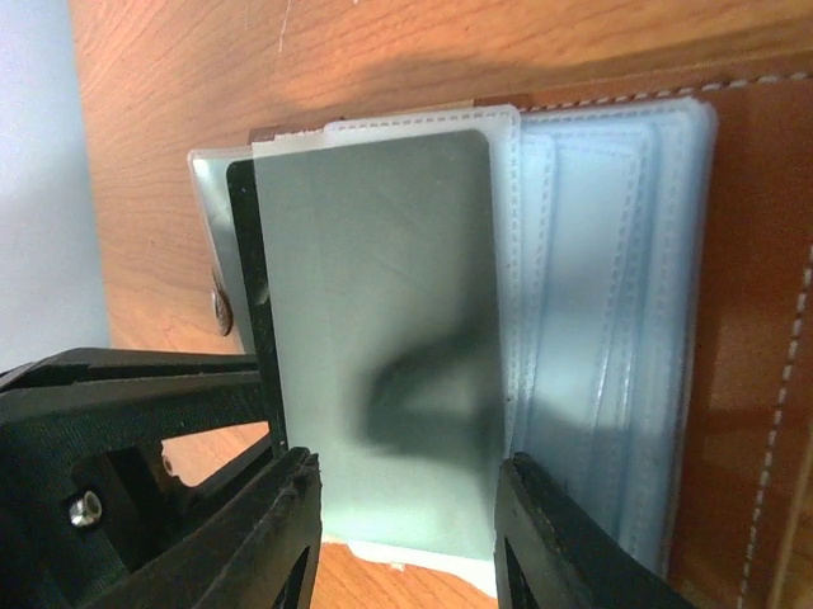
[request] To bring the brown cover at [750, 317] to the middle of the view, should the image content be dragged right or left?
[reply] Left.
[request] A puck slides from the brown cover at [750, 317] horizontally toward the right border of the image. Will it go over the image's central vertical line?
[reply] No.
